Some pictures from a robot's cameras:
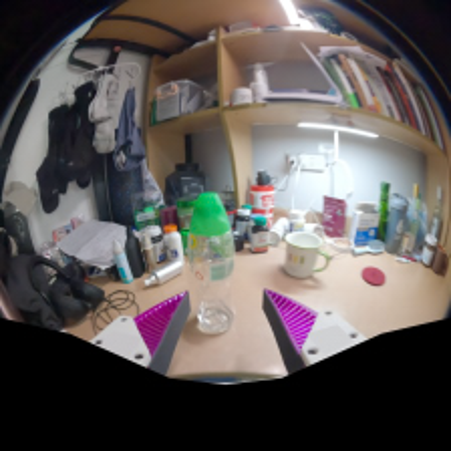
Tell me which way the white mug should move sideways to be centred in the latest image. Left.
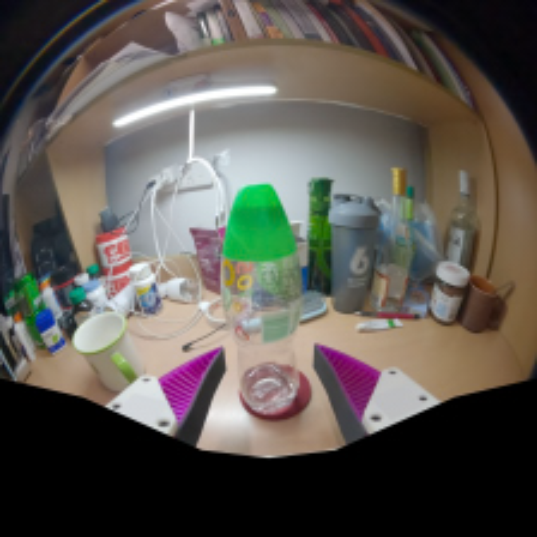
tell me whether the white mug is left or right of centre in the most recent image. Left.
